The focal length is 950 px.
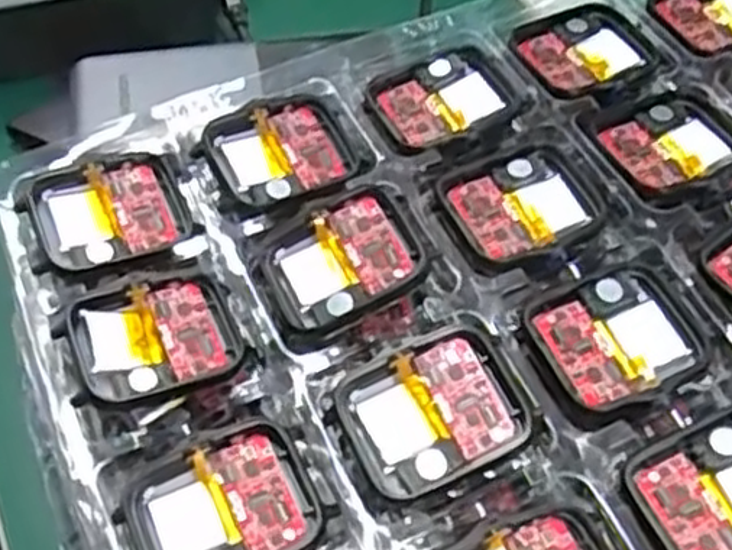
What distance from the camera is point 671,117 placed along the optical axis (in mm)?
307

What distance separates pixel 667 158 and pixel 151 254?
0.159 metres

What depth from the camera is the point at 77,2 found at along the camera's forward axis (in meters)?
0.410

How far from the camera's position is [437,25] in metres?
0.323

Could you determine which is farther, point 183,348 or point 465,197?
point 465,197

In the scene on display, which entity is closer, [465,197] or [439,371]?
[439,371]

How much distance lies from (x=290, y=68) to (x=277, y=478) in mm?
146

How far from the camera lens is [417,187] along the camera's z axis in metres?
0.287

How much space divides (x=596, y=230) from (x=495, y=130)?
0.046m

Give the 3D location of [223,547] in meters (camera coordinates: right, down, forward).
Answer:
(-0.034, 0.064, 0.224)

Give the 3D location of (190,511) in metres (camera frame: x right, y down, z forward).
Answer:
(-0.043, 0.058, 0.231)

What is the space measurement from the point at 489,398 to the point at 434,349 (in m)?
0.019

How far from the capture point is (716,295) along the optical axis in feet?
0.888

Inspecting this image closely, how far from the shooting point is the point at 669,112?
30.7 centimetres

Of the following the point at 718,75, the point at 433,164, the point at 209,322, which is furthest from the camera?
the point at 718,75

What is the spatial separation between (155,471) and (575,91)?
17.7cm

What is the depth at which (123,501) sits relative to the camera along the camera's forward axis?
23.4 centimetres

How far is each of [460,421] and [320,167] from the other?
97 mm

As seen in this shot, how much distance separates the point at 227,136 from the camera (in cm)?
29.5

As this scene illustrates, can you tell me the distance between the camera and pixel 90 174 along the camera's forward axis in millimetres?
284

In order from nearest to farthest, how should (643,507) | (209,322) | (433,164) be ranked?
1. (643,507)
2. (209,322)
3. (433,164)

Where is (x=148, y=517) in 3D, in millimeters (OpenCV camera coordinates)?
(-53, 59, 231)

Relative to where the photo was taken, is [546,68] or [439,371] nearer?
[439,371]
